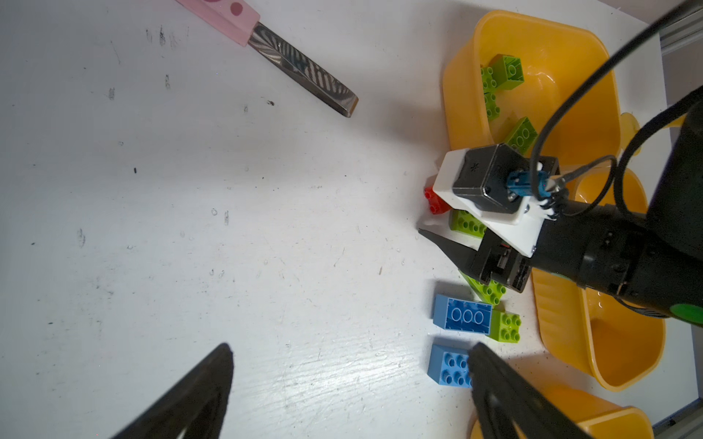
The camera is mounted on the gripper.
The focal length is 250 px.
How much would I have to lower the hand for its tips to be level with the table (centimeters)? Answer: 14.9
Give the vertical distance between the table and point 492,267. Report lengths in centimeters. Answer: 8.8
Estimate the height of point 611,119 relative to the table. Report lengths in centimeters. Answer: 5.8
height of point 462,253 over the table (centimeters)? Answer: 6.7
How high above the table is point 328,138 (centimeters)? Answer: 0.0
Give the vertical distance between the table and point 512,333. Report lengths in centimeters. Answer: 1.9
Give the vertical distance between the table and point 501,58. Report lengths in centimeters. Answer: 2.4
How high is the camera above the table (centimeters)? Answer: 24.2
